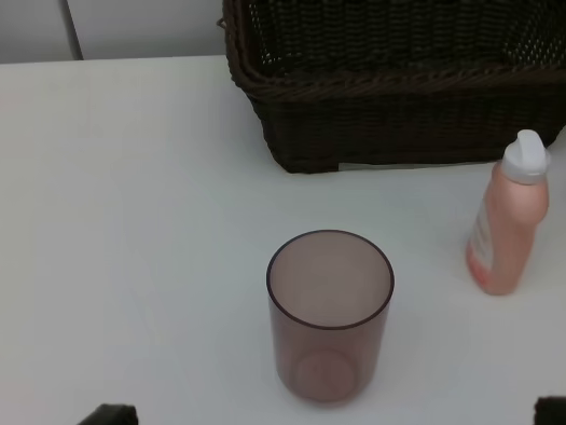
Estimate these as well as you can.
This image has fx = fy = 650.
- Can you tell how far the dark basket @ (351,81) is from the camera? Use a full sentence.
- The picture puts the dark basket @ (351,81) at a depth of 0.468 metres.
- How long do you think the mauve cup @ (330,279) is? Use a full sentence.
- In the real world, the longest dimension of the mauve cup @ (330,279) is about 0.105 metres.
- teleop here, will the mauve cup @ (330,279) fit between the pads at 0.03 metres open? (Y/N)
- N
- How wide should I open the fingers to get around the pink bottle @ (515,202)? Use a full sentence.
- The span of the pink bottle @ (515,202) from edge to edge is 0.040 metres.
